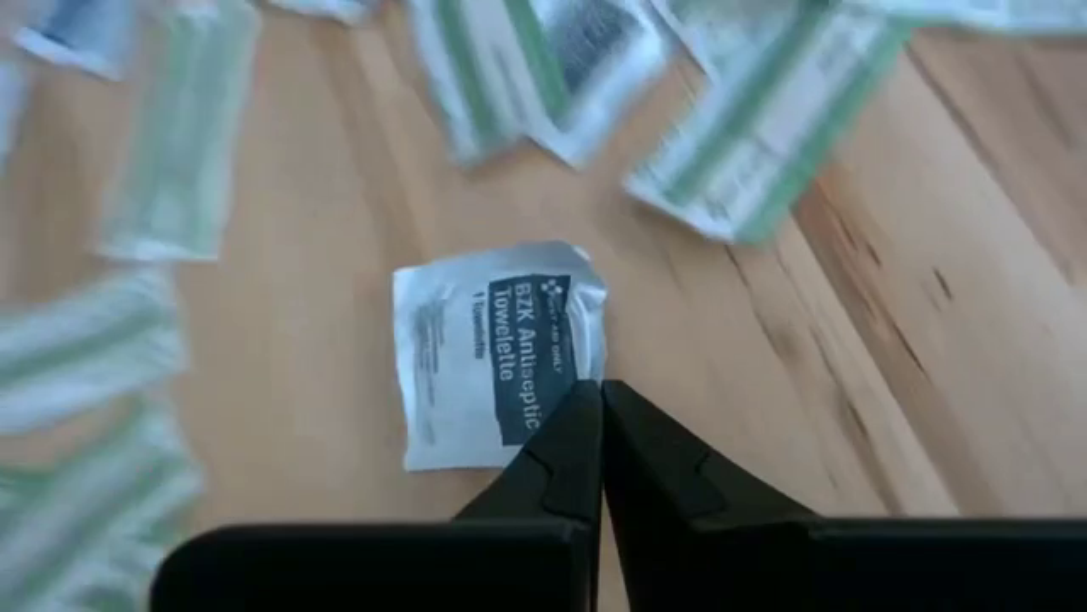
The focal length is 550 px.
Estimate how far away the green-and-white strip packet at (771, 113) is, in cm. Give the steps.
Actual size ≈ 3.2 cm
Edge pixels: (729, 74), (822, 159)
Apparent size = √((822 − 729)² + (159 − 74)²) = 126 px
Depth = focal length × actual size / apparent size = 550 × 3.2 / 126 = 14.0 cm
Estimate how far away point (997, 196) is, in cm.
12.4
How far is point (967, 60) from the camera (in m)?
0.132
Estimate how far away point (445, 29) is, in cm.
15.9
